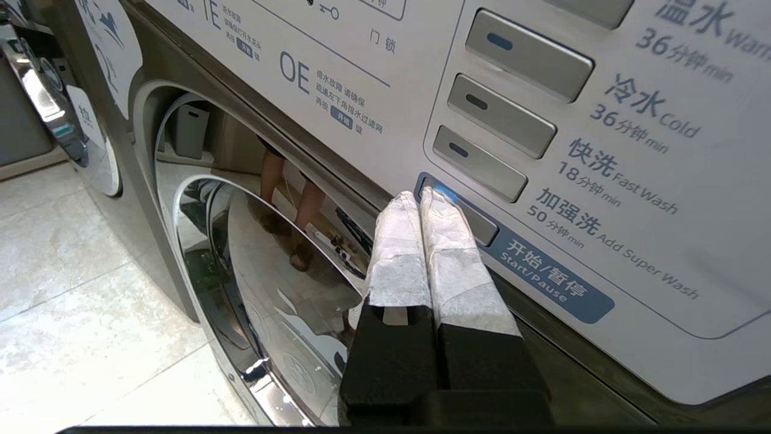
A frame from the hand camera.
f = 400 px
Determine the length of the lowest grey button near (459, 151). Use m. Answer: approx. 0.029 meters
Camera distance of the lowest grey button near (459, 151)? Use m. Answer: approx. 0.115 meters
